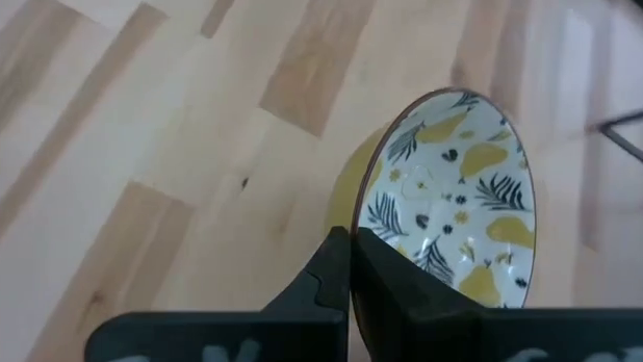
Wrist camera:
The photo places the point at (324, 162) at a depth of 23 cm.
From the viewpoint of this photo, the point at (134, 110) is 19 cm away.
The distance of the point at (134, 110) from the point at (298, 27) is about 13 cm.
